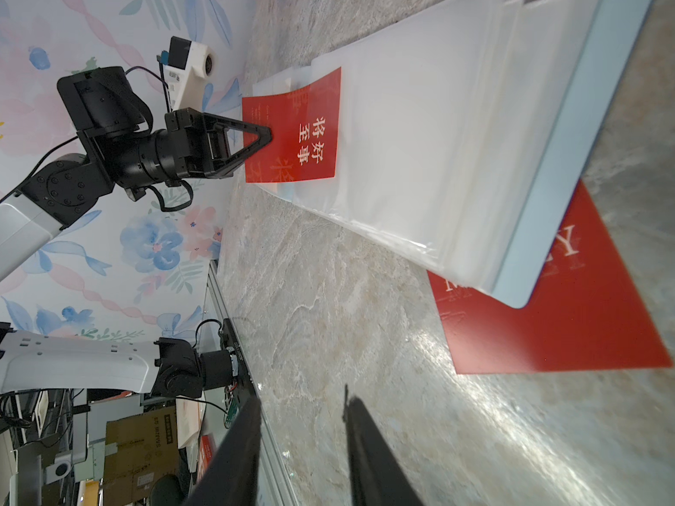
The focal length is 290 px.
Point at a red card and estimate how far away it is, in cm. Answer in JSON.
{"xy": [299, 113], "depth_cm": 32.5}
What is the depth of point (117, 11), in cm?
50.5
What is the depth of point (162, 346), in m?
0.50
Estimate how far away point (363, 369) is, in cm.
26.3
